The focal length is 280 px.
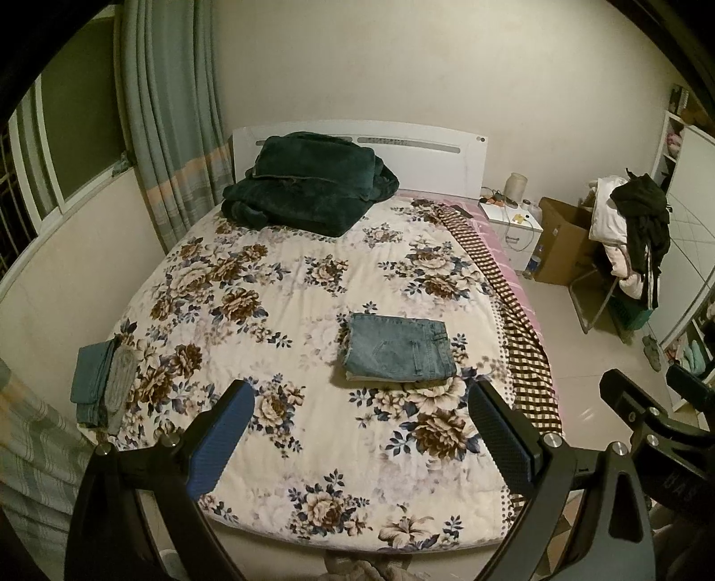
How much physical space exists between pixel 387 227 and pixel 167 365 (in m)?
1.252

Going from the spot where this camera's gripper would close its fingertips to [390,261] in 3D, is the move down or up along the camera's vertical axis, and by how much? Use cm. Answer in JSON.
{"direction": "up", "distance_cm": 22.8}

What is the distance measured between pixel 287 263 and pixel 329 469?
2.884ft

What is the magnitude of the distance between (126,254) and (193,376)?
100.1 centimetres

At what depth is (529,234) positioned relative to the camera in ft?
5.625

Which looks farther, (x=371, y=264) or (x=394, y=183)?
(x=394, y=183)

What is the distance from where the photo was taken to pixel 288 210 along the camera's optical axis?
1335 mm

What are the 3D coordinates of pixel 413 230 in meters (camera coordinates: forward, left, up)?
(1.448, -0.289, 0.399)

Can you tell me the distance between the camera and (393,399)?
0.783 metres

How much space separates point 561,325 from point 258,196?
2.217 meters

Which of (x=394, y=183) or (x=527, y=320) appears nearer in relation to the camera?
(x=527, y=320)

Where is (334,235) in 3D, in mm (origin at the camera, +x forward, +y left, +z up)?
(1365, 128, 346)

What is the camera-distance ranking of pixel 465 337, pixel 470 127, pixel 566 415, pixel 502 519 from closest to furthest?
pixel 502 519 < pixel 465 337 < pixel 566 415 < pixel 470 127

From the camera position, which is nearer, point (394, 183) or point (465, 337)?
point (465, 337)

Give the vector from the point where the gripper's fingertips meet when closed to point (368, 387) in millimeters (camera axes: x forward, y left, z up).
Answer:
(678, -25, -220)

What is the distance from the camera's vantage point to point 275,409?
0.746 meters

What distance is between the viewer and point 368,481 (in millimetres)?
626

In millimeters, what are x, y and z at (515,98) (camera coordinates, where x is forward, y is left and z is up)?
(1312, -1110, 1461)

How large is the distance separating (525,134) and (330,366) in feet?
6.810

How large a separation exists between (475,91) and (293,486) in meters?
2.315

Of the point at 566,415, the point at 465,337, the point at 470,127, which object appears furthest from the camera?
the point at 470,127

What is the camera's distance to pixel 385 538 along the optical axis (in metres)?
0.520

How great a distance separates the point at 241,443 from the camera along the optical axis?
2.186 ft

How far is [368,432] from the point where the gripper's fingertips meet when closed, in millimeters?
667

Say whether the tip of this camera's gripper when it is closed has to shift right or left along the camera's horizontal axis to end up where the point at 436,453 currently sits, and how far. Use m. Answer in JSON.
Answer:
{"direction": "right", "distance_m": 0.213}

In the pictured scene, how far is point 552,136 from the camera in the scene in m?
1.430

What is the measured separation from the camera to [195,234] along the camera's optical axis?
1.363 metres
